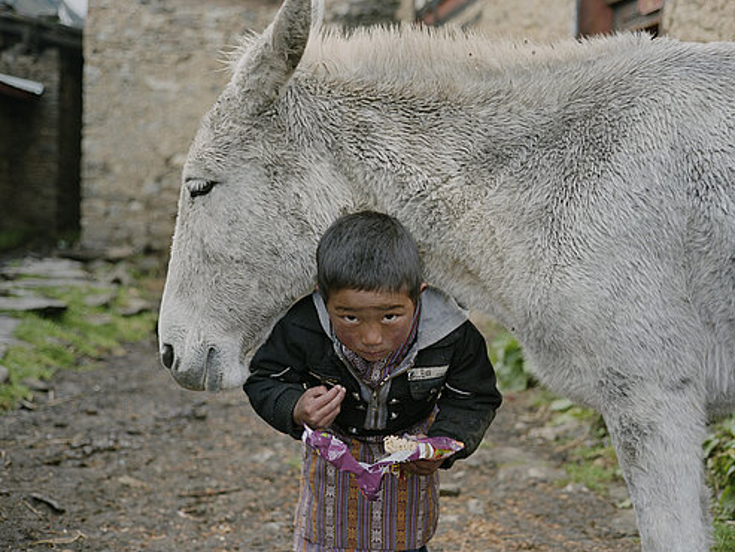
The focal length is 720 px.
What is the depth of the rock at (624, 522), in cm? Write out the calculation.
Edges: (609, 524), (636, 524)
True size ~ 13.5 cm
Size in pixels = 636 - 609 = 27 px
Depth = focal length * true size / size in pixels = 720 * 13.5 / 27 = 360.0 cm
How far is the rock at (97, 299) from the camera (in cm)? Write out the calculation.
Edges: (83, 301), (115, 296)
True size ~ 37.2 cm
Size in pixels = sqrt((115 - 83)**2 + (301 - 296)**2) = 32 px
Depth = focal length * true size / size in pixels = 720 * 37.2 / 32 = 837.0 cm
